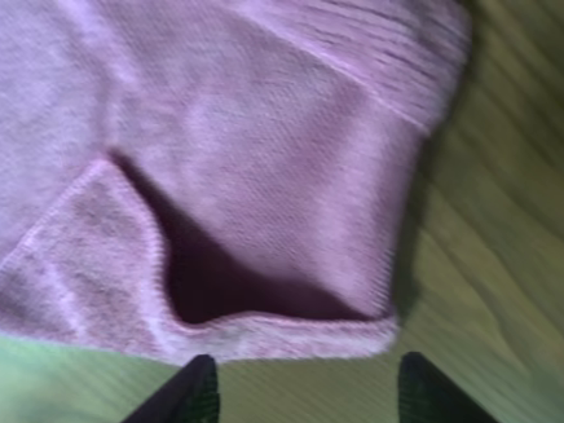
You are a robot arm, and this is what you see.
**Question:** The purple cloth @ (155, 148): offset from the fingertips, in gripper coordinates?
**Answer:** left 5.9 cm / up 3.2 cm / forward 9.2 cm

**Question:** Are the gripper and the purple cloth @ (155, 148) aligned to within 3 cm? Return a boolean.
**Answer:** false

